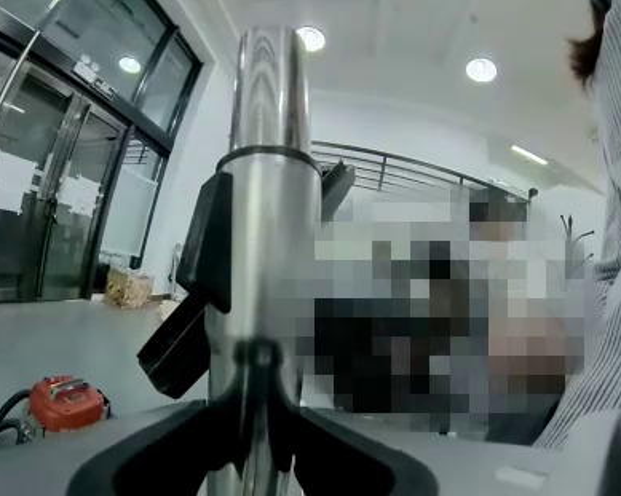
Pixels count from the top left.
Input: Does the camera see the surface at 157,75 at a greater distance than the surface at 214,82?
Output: no
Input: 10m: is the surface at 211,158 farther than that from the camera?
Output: no
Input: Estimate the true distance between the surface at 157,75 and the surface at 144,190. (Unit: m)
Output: Going straight from the surface at 157,75 to the surface at 144,190 covers 2.01m.
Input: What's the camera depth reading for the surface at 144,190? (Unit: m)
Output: The camera is separated from the surface at 144,190 by 3.29m.
